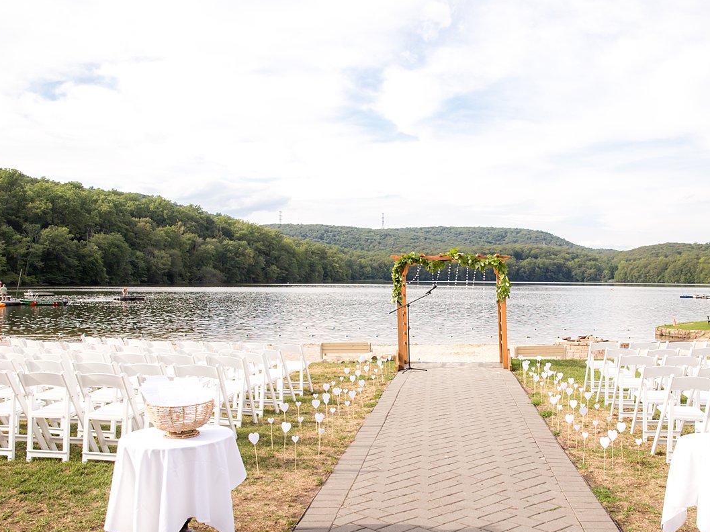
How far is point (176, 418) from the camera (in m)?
3.637
